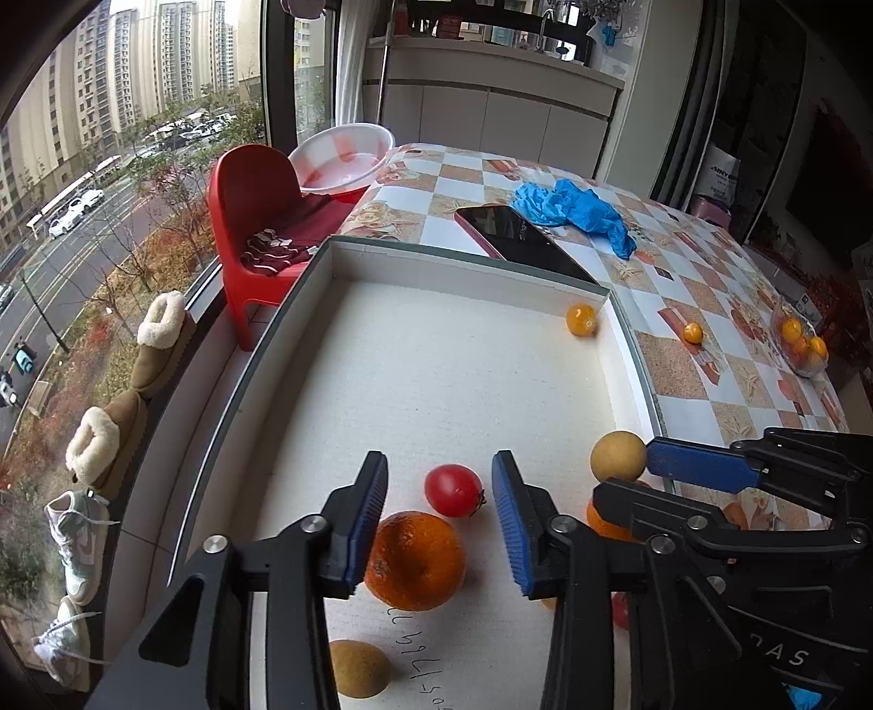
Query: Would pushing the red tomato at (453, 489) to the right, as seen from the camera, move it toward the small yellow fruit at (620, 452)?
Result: yes
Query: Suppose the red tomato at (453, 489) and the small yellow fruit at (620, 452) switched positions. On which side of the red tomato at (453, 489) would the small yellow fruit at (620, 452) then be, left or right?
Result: left
